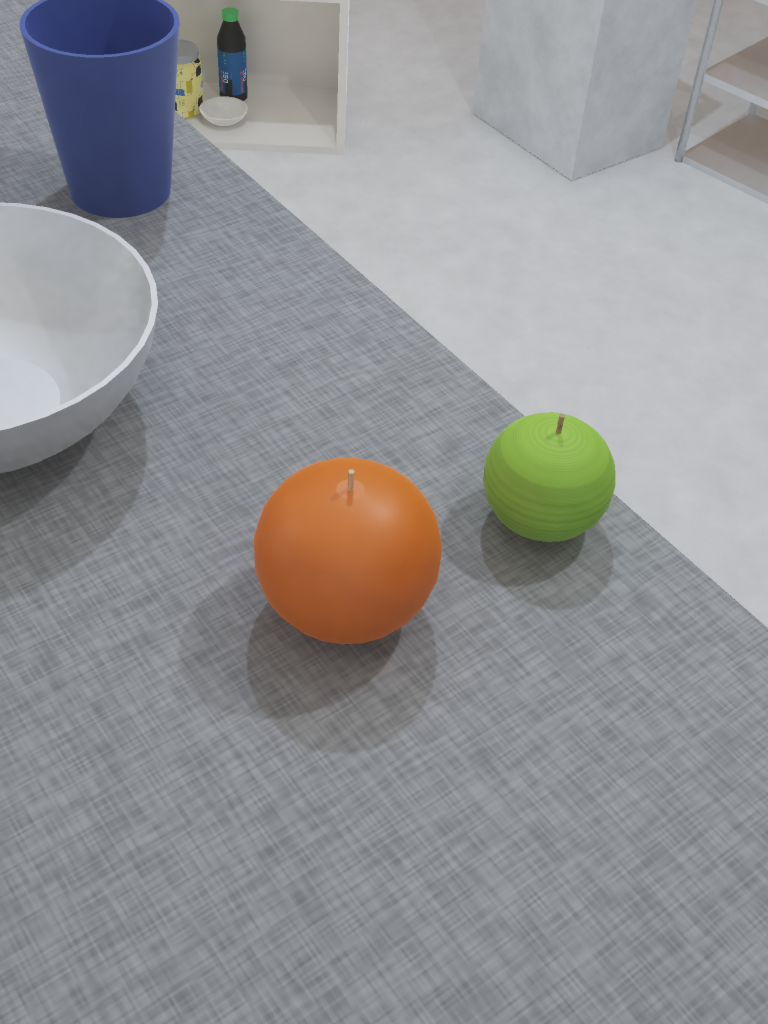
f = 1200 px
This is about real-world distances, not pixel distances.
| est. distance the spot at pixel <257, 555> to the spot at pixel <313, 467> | 4.4cm. |
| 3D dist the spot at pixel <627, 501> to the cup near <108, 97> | 104.6cm. |
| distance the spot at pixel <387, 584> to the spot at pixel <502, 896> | 12.7cm. |
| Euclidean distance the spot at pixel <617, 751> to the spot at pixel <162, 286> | 38.4cm. |
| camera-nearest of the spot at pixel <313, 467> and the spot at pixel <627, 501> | The spot at pixel <313, 467>. |
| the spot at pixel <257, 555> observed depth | 50.2cm. |
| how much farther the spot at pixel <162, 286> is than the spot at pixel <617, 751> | 20.5cm. |
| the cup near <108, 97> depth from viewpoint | 68.1cm. |
